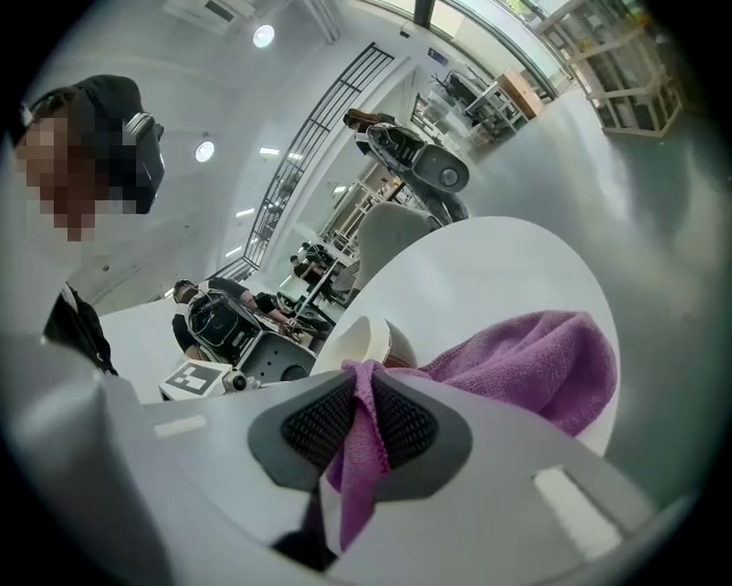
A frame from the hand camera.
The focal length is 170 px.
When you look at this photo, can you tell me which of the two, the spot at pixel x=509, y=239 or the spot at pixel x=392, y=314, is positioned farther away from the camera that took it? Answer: The spot at pixel x=392, y=314
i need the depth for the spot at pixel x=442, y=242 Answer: 28.0 centimetres
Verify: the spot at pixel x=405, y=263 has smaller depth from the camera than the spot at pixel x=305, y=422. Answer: Nope
